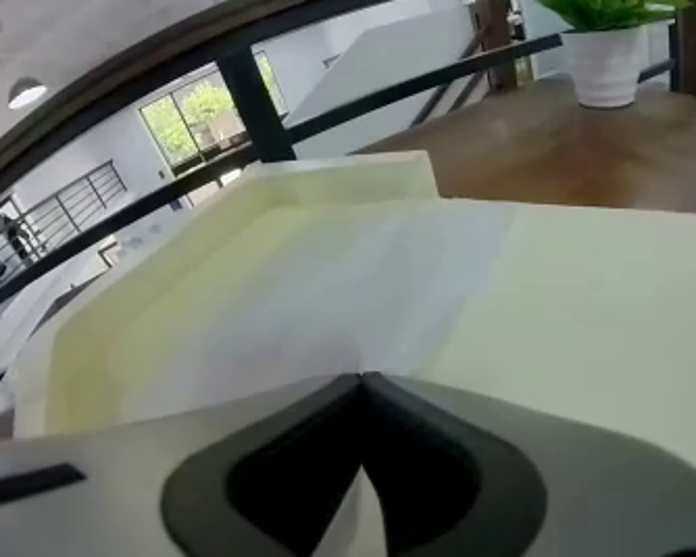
From the look of it, point [246, 182] is 0.320 m from the camera.
From the viewpoint of this photo, point [649, 155] is 0.195 m away.
The Euclidean distance from point [246, 182] to point [503, 30] measures 2.397 m.
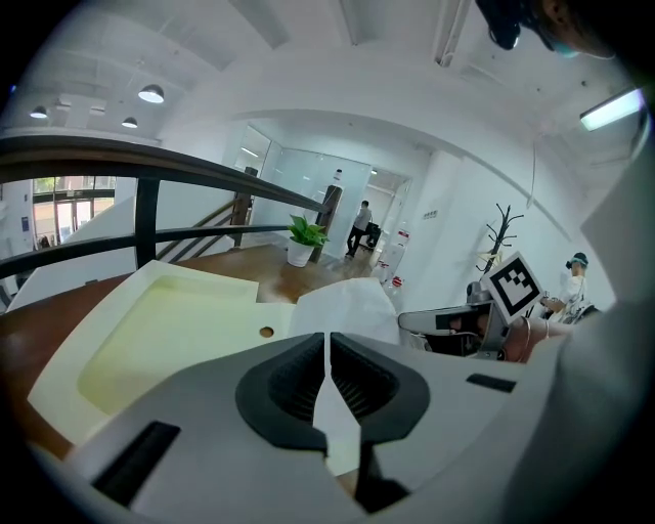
From the look of it, point [391, 279] is 1.794 m from the camera.
From the viewpoint of this photo, point [391, 247] is 2.683 m away.
The Euclidean distance from point [381, 186] to point [395, 144] measures 1.077 m.
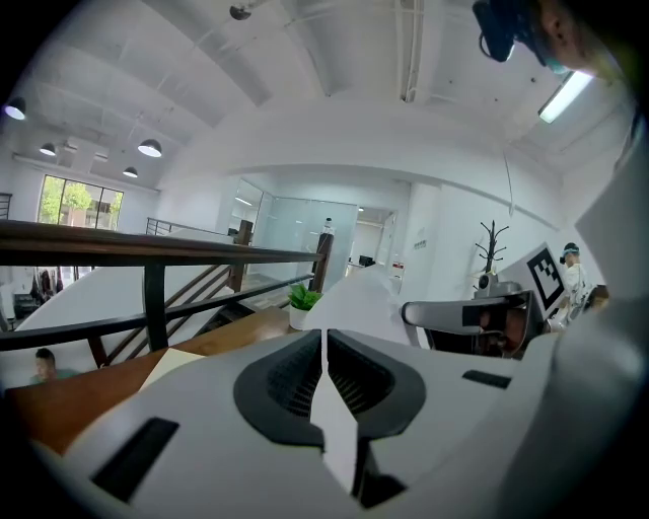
From the look of it, point [239, 132] is 2.337 m from the camera.
From the viewpoint of this photo, point [395, 194] is 3.199 m away.
The Euclidean distance from point [235, 237] to point [257, 189] measures 2.208 m.
